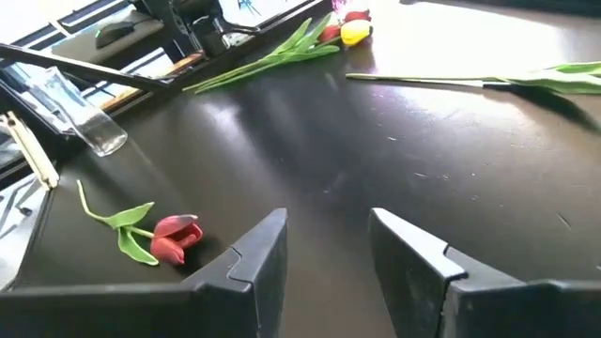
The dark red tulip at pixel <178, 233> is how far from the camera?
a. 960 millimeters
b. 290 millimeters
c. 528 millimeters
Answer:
b
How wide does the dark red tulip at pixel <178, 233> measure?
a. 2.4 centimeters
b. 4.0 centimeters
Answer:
b
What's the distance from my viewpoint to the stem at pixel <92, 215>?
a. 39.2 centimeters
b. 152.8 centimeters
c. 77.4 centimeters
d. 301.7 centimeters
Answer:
a
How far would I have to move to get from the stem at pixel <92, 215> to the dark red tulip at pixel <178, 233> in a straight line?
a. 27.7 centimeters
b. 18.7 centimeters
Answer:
b
